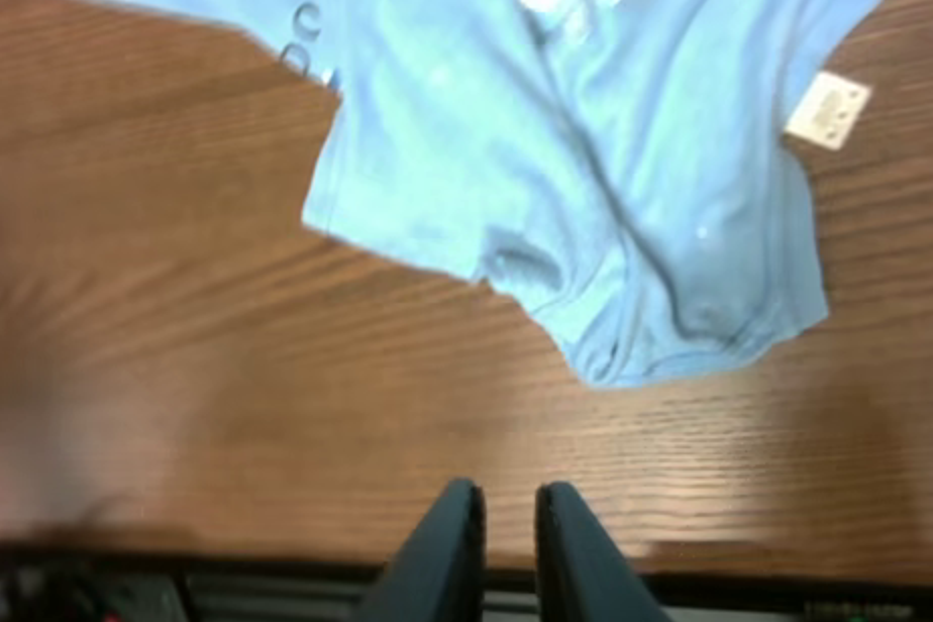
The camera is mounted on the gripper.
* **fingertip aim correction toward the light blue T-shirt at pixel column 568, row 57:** right: 2.5 centimeters / up: 3.9 centimeters
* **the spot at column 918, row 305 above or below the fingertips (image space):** above
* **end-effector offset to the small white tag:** right: 12.8 centimeters / up: 2.0 centimeters / forward: 19.7 centimeters
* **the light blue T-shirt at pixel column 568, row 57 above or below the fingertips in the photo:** above
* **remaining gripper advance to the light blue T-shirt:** 22.8 centimeters
